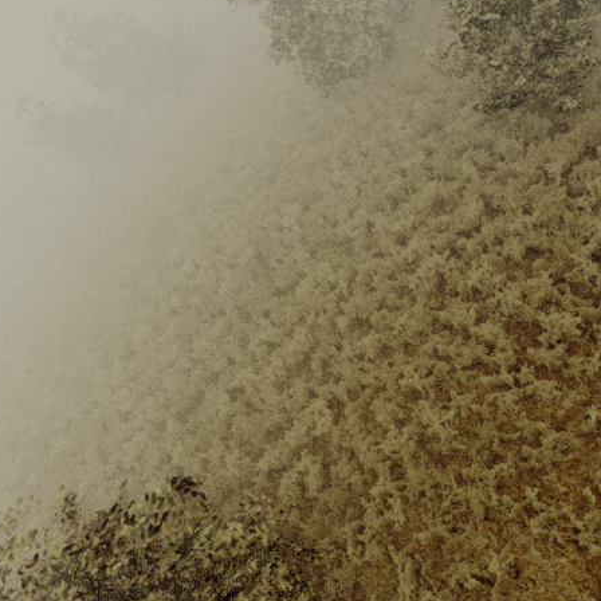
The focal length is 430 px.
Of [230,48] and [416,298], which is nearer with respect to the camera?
[416,298]

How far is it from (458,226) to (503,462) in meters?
4.63

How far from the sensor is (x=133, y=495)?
10065 mm

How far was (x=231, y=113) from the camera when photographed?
2138 cm

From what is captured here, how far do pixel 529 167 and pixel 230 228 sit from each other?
907 centimetres

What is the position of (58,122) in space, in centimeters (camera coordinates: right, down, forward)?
(-1365, -1005, 2405)

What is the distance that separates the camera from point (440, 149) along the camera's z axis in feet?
33.8

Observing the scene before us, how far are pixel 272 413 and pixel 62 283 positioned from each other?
15.9 meters

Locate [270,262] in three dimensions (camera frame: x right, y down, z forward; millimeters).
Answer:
(-858, -1106, 12286)

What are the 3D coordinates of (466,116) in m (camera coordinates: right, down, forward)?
(4.38, -4.88, 11.21)

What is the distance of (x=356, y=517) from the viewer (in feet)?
24.2

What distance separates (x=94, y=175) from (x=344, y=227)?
24.7 metres

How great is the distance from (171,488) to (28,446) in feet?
38.0

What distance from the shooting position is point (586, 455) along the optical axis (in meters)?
6.09

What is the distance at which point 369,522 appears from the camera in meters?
6.71

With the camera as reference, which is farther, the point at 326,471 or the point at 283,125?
the point at 283,125

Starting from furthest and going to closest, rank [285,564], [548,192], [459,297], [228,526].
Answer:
[548,192], [459,297], [285,564], [228,526]

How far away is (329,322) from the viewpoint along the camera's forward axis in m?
10.1

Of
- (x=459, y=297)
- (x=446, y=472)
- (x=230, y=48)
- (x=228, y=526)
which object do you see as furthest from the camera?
(x=230, y=48)

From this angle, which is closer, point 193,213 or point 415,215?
point 415,215

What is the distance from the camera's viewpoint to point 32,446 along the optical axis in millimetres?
13560

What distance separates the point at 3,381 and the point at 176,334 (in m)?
9.79

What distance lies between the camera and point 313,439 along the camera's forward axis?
8658 mm
